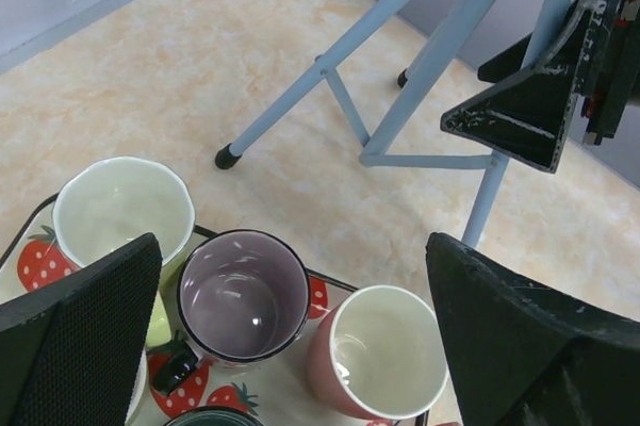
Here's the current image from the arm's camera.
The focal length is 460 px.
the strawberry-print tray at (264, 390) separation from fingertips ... 25.4cm
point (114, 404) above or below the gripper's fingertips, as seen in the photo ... below
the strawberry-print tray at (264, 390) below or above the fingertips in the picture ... below
